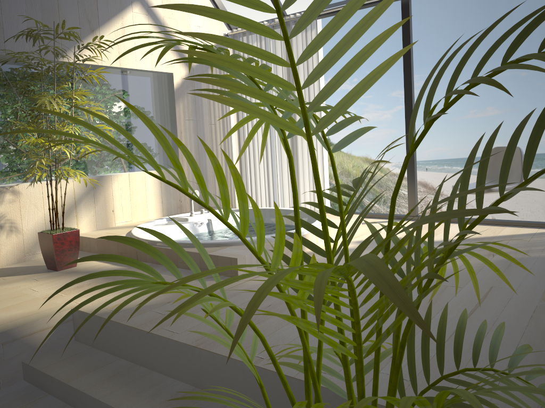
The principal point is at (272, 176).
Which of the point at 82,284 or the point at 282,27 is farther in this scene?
the point at 82,284

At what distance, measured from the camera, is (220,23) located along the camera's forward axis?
5.33m

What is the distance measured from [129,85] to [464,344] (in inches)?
144

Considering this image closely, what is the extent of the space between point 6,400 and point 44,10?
290 cm

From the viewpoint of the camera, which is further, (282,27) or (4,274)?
(4,274)

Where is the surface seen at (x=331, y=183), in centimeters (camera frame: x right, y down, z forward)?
(178, 22, 1425)

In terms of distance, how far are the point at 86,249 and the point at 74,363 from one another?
174cm

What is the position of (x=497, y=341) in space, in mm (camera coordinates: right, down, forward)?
(318, 235, 666)

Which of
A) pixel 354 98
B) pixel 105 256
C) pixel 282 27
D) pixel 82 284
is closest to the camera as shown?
pixel 282 27

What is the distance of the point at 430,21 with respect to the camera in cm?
1362

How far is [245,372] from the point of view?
1.75m

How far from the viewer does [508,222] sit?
154 inches

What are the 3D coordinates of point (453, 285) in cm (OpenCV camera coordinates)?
(96, 58, 250)

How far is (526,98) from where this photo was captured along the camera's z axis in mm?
12785

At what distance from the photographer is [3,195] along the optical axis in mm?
3487

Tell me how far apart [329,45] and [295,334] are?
42.3 ft

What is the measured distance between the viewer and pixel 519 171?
136 inches

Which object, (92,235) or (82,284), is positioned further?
(92,235)

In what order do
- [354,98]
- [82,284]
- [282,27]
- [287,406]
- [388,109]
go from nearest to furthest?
[282,27], [354,98], [287,406], [82,284], [388,109]

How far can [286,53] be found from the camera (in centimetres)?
494

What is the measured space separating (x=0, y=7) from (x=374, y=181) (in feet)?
39.5

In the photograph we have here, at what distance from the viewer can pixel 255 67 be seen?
554 mm

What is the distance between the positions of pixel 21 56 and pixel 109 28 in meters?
1.14
